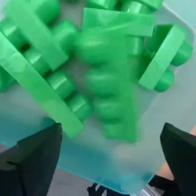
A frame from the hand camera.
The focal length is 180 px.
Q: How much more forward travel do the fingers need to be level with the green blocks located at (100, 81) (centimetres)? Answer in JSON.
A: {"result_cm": 4.2}
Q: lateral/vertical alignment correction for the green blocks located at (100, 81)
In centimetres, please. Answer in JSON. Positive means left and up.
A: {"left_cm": 0.7, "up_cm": 1.8}
